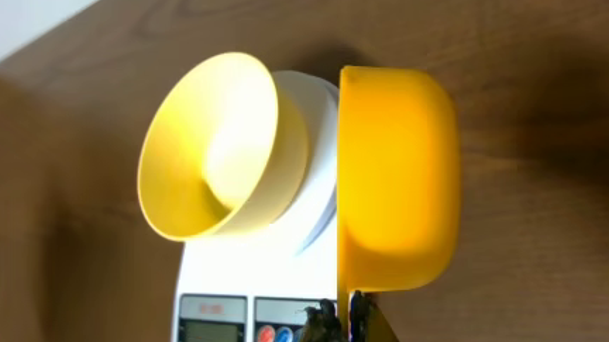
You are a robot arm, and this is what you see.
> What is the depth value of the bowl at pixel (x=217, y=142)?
~328 mm
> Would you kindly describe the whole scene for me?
The view looks down at a white device with a small grey screen and some buttons, standing on a brown surface. A pale yellow, open-topped container rests on it at an angle. In the foreground, an orange-yellow object extends up from dark gripper tips at the bottom edge.
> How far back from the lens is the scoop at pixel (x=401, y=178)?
~97 mm
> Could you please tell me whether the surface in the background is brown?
Yes, the surface in the background is brown.
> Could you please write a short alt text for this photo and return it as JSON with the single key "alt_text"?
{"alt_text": "A pale yellow container resting on a white device, with an orange-yellow object held in front of it above a brown surface."}
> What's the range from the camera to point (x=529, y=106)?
~251 mm
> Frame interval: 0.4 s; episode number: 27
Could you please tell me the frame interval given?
The frame interval given is 0.4 s.
